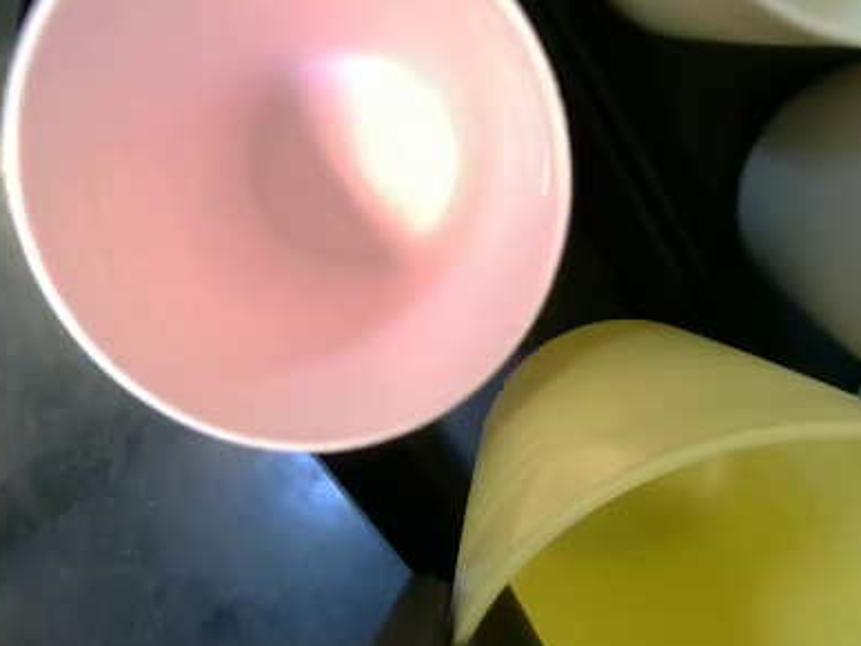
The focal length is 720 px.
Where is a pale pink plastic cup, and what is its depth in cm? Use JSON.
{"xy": [287, 158], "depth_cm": 15.9}
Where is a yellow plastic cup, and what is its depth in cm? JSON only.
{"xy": [824, 598], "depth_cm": 12.3}
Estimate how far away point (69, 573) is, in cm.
21.4
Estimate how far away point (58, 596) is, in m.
0.21
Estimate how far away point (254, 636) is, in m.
0.22
